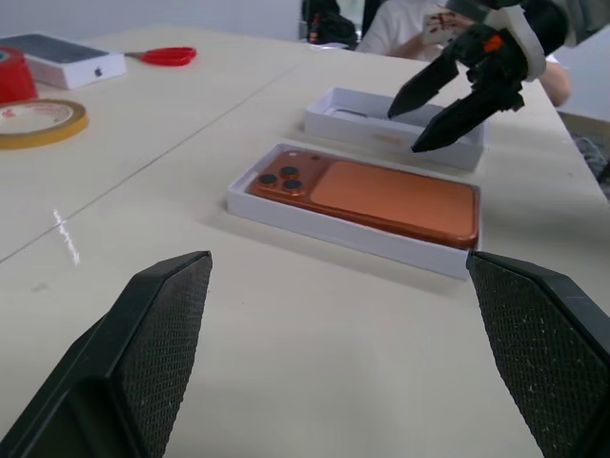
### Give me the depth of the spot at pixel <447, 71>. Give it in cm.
33 centimetres.

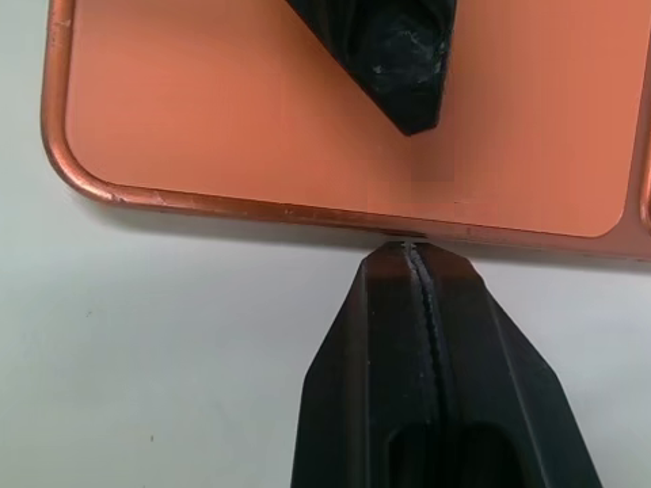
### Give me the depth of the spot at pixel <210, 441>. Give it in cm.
10 centimetres.

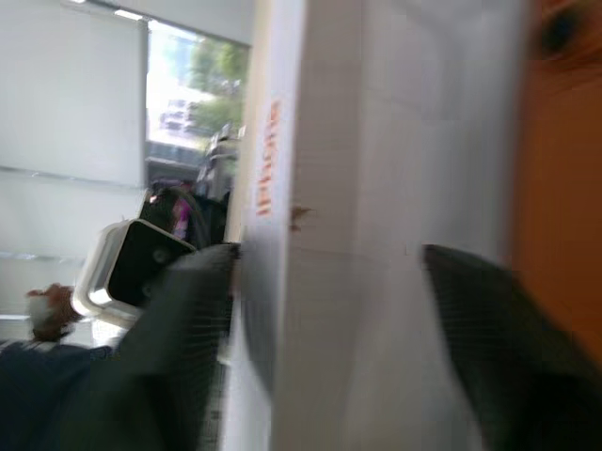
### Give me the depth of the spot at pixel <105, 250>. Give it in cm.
18 centimetres.

